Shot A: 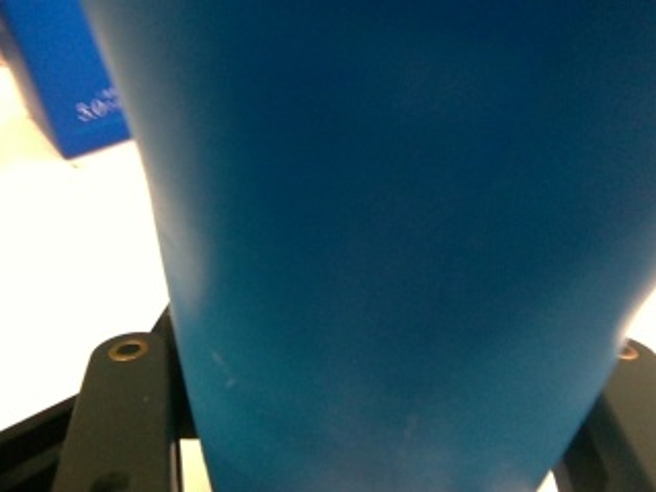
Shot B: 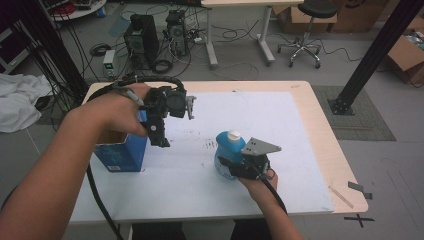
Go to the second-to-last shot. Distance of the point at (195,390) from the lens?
Approximately 6.9 cm
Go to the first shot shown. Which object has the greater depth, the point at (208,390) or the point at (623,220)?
The point at (208,390)
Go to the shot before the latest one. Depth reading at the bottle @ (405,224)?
Approximately 4.3 cm
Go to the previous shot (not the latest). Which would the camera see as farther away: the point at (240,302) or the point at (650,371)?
The point at (650,371)
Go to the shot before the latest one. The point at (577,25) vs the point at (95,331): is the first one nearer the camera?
Yes
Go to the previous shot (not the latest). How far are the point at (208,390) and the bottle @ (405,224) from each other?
Approximately 4.2 cm
